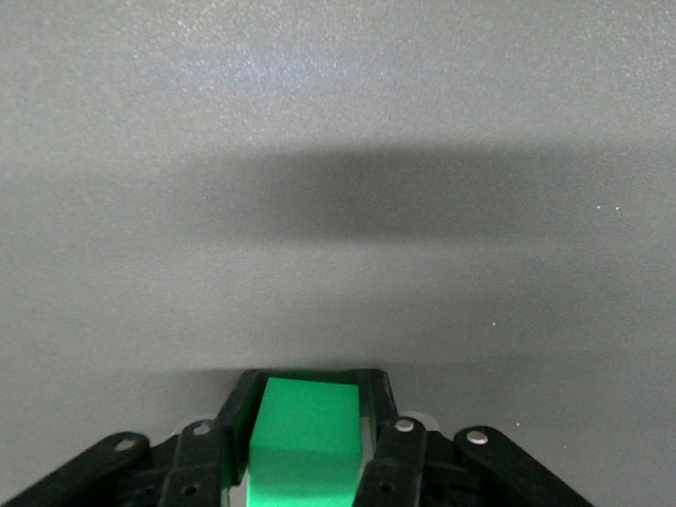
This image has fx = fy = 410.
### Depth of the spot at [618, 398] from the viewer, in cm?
It's 15.1 centimetres away.

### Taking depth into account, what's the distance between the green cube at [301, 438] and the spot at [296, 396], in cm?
approx 1.7 centimetres

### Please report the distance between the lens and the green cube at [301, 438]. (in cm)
About 12.9 centimetres from the camera.

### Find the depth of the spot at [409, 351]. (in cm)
Somewhere near 14.5 centimetres.

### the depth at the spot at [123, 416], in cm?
Somewhere near 15.4 centimetres.

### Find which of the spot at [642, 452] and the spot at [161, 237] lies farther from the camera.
I think the spot at [642, 452].

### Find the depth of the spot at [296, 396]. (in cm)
That's 14.3 centimetres.

